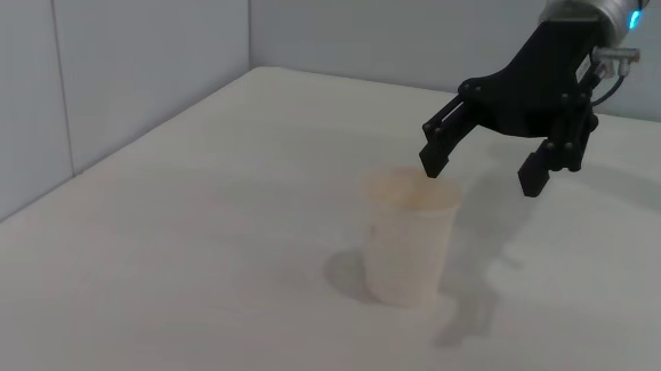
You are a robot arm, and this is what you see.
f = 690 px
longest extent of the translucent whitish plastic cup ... 10 cm.
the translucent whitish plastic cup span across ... 6 cm.
